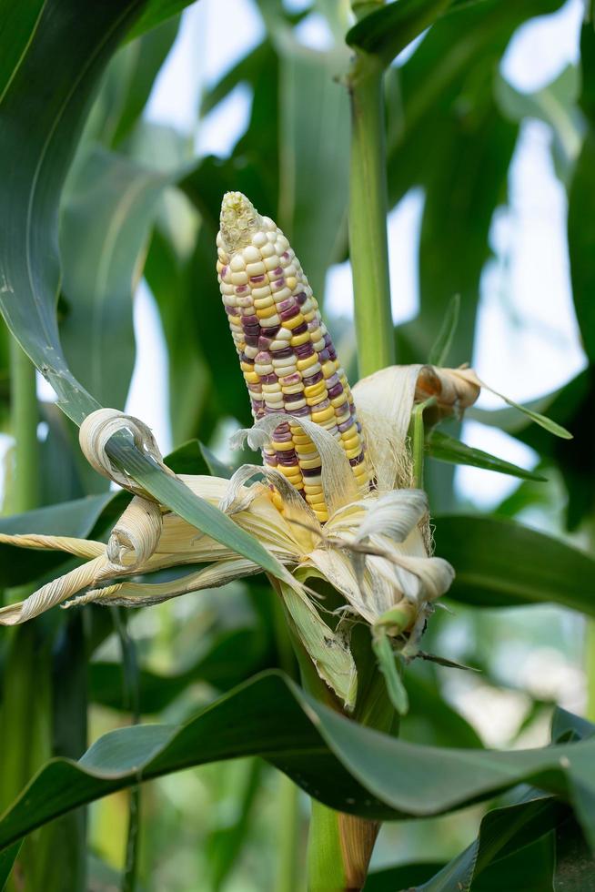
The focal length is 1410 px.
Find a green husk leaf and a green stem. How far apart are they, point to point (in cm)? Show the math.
Green husk leaf: pixel (472, 456), depth ≈ 66.1 cm
Green stem: pixel (370, 218), depth ≈ 70.4 cm
Offset in the image plane ≈ 12.7 cm
Depth offset = 70.4 - 66.1 = 4.3 cm
Straight-line distance = √(offset in the image plane² + depth offset²) = √(12.7² + 4.3²) = 13.4 cm
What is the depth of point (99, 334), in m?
0.827
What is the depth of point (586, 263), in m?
1.003
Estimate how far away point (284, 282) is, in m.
0.588
